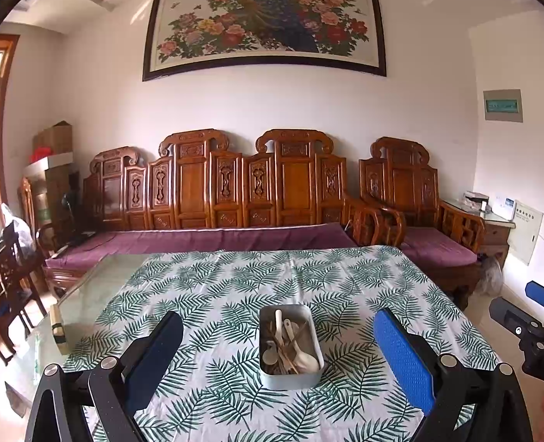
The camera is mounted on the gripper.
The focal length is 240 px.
Is pixel [470, 198] less than 0.8m away from where the picture was taken?
Answer: no
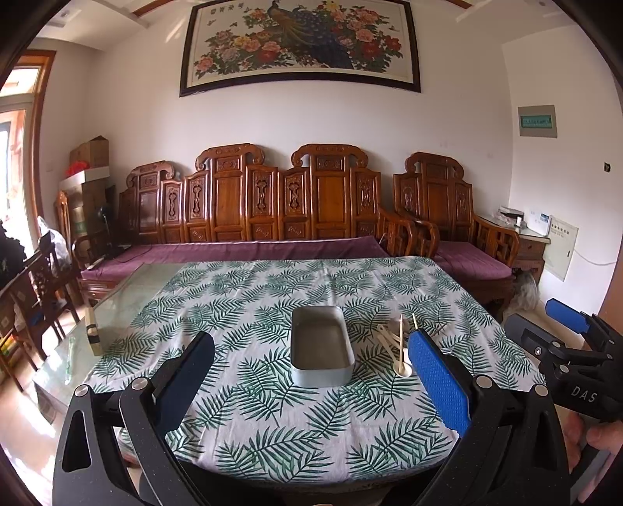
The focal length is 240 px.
Is pixel [240, 417] less than 0.2m away from where the picture was taken?
Answer: no
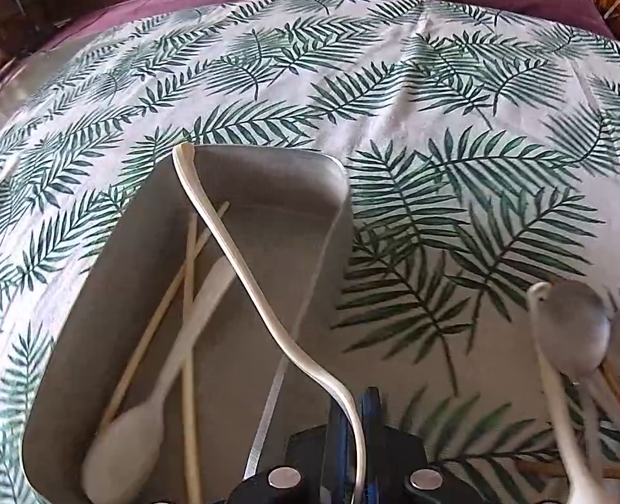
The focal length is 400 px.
Is pixel [242, 395] less than 0.1m away from where the picture was taken?
Answer: no
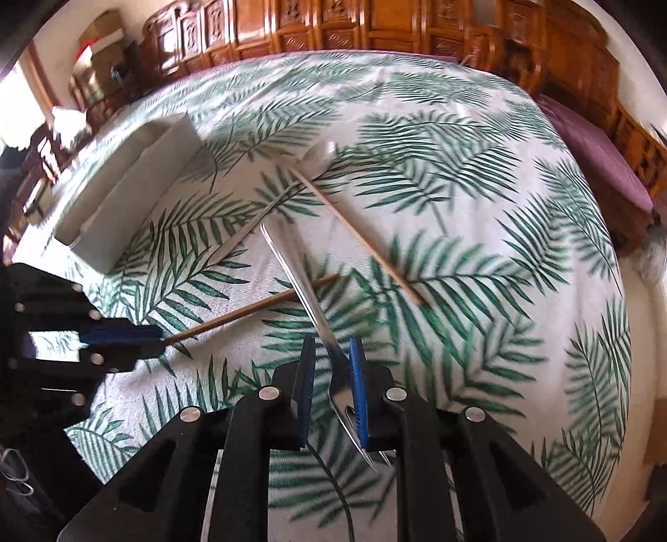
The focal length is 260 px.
Is pixel [140, 368] less than 0.3m away from where the picture was taken?
Answer: yes
